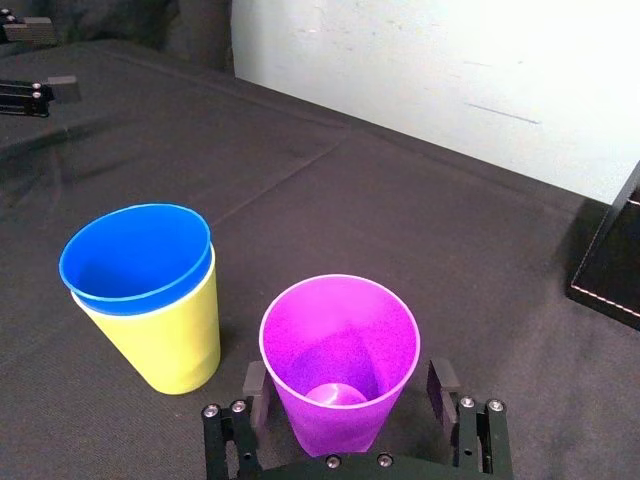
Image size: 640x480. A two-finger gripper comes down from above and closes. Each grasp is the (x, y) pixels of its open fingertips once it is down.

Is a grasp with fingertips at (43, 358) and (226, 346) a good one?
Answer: No

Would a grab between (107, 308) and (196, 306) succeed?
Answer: No

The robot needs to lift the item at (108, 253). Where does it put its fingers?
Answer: [[59, 325], [236, 259]]

